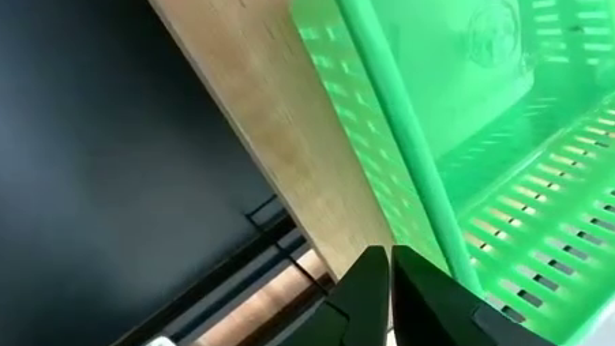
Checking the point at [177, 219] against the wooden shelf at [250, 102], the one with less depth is the wooden shelf at [250, 102].
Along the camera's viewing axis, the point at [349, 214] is 14 centimeters out.
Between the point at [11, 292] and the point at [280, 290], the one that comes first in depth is the point at [11, 292].
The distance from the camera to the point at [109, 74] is 24 centimeters.
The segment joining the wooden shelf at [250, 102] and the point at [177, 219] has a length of 16 centimeters.
